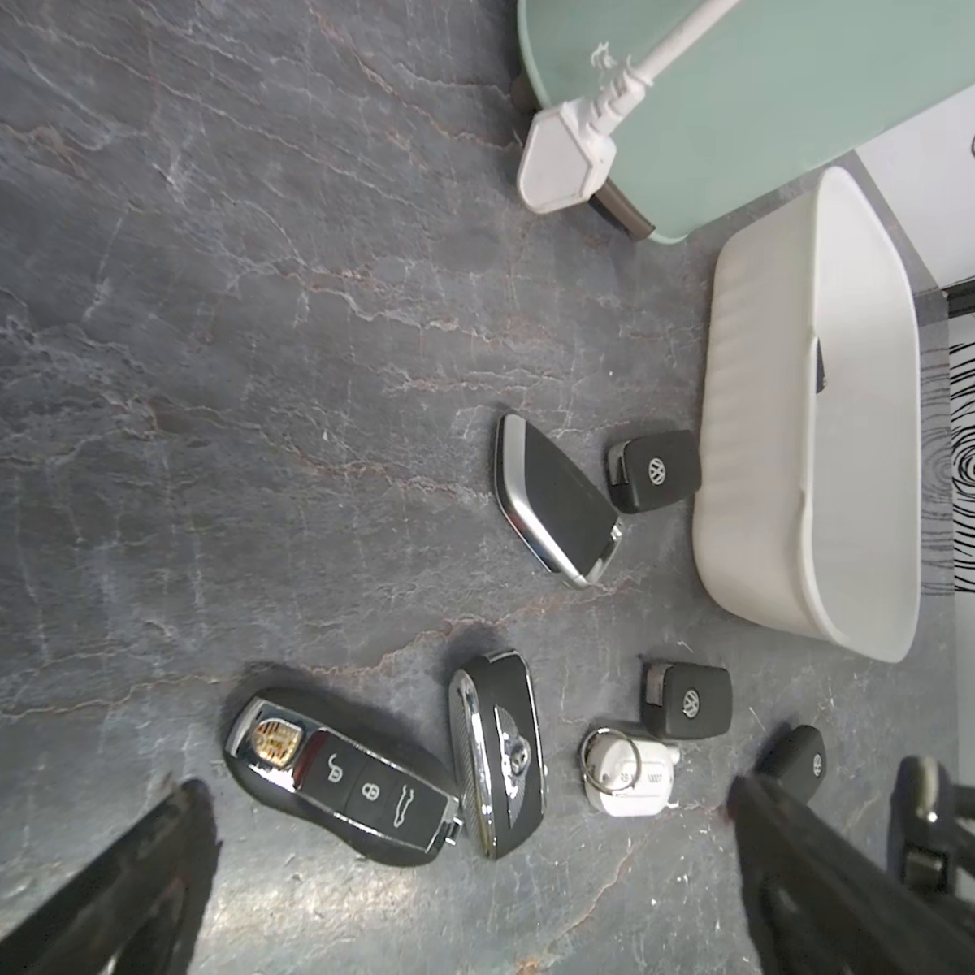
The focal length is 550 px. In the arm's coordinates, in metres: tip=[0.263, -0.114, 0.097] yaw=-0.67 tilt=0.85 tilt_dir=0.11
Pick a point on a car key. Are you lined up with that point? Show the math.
Car key: pixel (318, 766)
Going straight down, the gripper lands at: (299, 702)
Gap right in the image ~ 0.004 m
Gap up in the image ~ -0.016 m
Image right, in the arm's axes = (cos(yaw), sin(yaw)) = (cos(-0.67), sin(-0.67)) = (0.784, -0.621)
Image up, in the arm's axes = (-sin(yaw), cos(yaw)) = (0.621, 0.784)
Move = gap right * image right + gap up * image up = 0.004 * (0.784, -0.621) + (-0.016) * (0.621, 0.784) = (-0.007, -0.015) m
Goal = tip + move = (0.263, -0.114) + (-0.007, -0.015) = (0.256, -0.129) m
Length of the move = sqrt((-0.007)**2 + (-0.015)**2) = 0.017 m
Lined up (within 0.02 m)? 0.017 < 0.02, so yes
